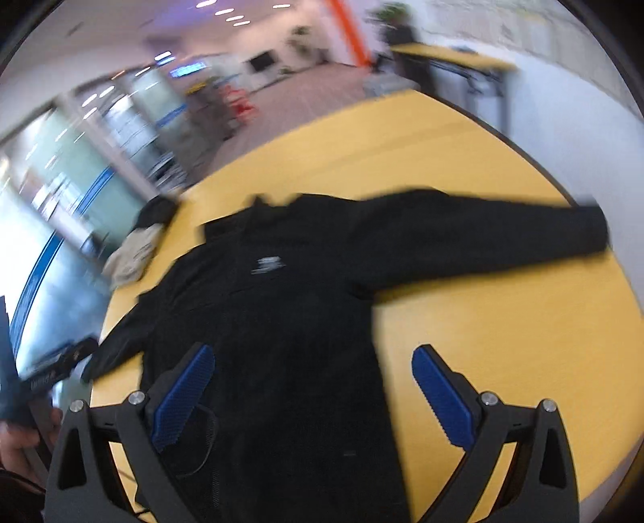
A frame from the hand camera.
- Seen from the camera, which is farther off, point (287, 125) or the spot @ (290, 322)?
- Point (287, 125), by depth.
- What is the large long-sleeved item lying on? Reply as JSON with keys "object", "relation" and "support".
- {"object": "black long-sleeved garment", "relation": "on", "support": "yellow table"}
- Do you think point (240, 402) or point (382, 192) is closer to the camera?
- Going with point (240, 402).
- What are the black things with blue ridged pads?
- They are the two fingers of a gripper.
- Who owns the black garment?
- Can't tell from the photo.
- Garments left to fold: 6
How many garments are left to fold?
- There are 6 garments left to fold.
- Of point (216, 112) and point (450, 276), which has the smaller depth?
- Point (450, 276) is closer to the camera.
